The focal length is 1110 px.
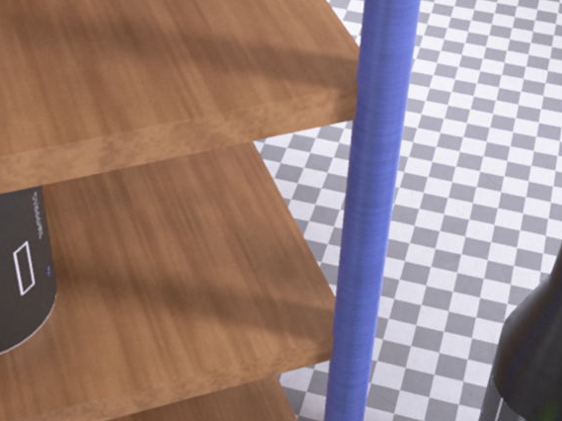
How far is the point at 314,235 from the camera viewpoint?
2.440 feet

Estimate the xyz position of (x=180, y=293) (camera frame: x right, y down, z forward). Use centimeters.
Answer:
(-4.5, 3.7, 49.8)

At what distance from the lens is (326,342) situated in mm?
483

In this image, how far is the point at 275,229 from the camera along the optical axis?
529 millimetres

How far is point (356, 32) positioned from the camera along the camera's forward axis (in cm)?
91.9

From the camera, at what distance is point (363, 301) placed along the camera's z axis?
458 millimetres

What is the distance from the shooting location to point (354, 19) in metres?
0.933

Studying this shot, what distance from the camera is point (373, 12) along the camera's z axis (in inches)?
14.31

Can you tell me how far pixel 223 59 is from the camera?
39.7cm

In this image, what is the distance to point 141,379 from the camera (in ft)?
1.517
